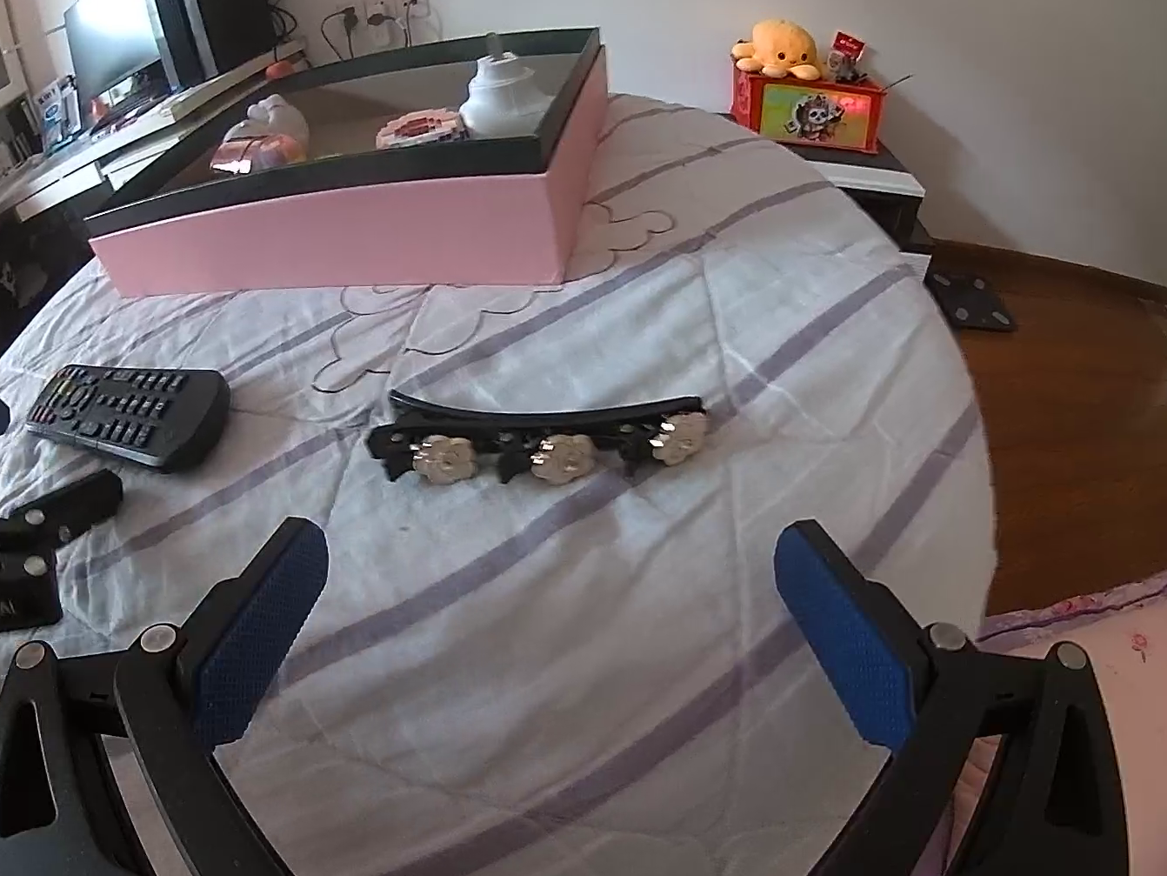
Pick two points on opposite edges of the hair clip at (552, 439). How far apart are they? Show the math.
Real span: about 9.1 cm
Endpoints: (369, 436), (703, 443)
Span in the image = sqrt((703 - 369)^2 + (443 - 436)^2) = 334 px
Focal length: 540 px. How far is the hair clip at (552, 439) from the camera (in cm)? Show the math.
Distance from the camera = focal length * real span / span in the image = 540 * 9.1 / 334 = 14.7 cm
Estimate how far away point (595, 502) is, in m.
0.132
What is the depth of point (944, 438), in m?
0.128
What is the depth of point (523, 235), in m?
0.190
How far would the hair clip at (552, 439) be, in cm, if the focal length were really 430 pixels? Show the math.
Distance from the camera = focal length * real span / span in the image = 430 * 9.1 / 334 = 11.7 cm
